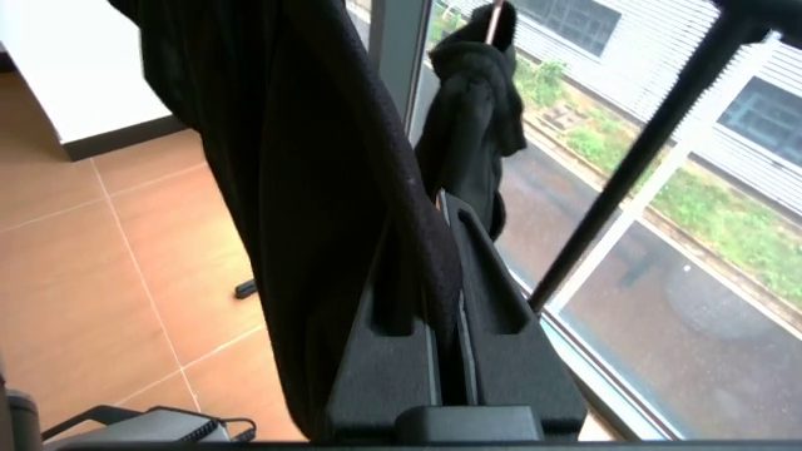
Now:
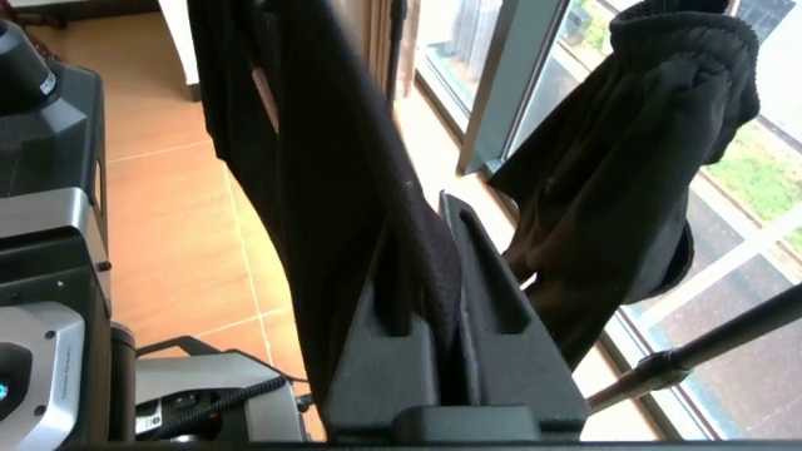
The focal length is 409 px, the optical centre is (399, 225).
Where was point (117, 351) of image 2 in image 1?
[19, 418]
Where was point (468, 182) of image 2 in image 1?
hidden
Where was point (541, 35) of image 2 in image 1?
[410, 58]
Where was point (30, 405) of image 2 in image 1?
out of view
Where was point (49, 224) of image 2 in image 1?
out of view
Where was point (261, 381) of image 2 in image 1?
[190, 430]
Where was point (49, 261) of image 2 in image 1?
out of view
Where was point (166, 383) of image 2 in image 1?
out of view
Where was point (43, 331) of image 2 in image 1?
out of view
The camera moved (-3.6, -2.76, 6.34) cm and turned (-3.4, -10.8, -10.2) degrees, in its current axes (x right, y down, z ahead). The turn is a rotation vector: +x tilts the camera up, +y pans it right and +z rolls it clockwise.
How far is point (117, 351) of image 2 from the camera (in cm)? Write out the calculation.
Same point in image 1: (19, 418)
Lens distortion: small
With the camera's turn undone = (19, 418) rotated by (3.4, 10.8, 10.2) degrees = (127, 312)
Disparity in y = 312 − 351 = -39 px
Pixels from centre = 312 − 225 = 87 px
Depth = (focal length × move down − pixels from centre × move ahead) ÷ disparity = (409 × (-2.76) − 87 × 6.34) ÷ (-39) = (-1128.84 − 551.58) ÷ (-39) = -1680.42 ÷ (-39) = 43.1 cm
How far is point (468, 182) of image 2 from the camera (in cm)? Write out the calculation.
Same point in image 1: hidden, so can't triangulate
Depth ≈ 163.4 cm
